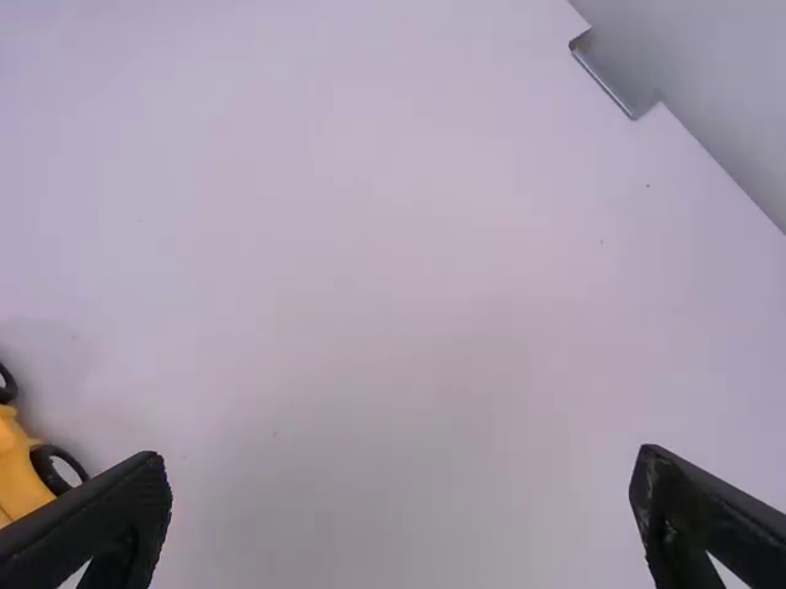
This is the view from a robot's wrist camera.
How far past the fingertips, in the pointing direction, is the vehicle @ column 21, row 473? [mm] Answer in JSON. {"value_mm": 44}
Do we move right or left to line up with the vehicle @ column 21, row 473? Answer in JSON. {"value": "left"}
